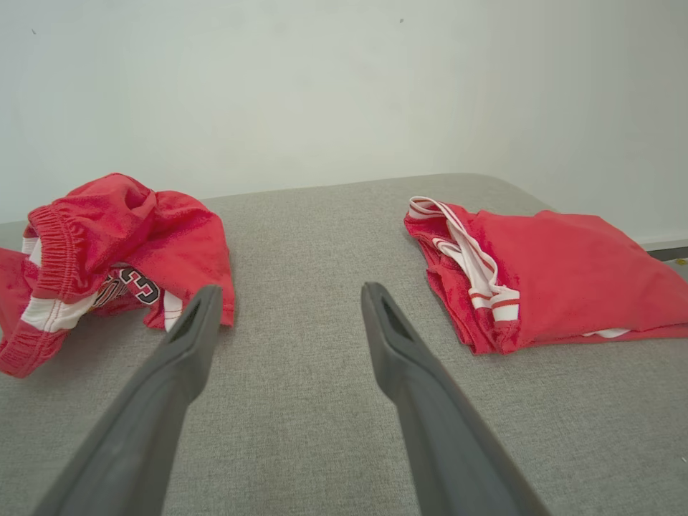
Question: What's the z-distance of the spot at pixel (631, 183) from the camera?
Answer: 76.7 cm

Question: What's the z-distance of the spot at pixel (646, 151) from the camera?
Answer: 73.6 cm

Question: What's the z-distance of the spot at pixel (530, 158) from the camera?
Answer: 70.8 cm

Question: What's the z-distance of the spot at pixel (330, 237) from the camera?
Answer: 35.7 cm

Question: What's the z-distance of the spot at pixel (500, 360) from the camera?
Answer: 23.5 cm

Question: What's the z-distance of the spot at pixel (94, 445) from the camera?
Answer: 5.4 cm

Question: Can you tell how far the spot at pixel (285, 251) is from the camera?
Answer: 33.3 cm

